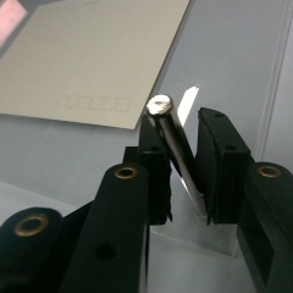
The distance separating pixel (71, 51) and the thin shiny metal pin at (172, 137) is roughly 6.9 inches.
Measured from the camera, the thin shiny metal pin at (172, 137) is 3.2 inches away.
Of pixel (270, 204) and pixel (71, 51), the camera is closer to pixel (270, 204).
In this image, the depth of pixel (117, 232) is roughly 2.2 inches.
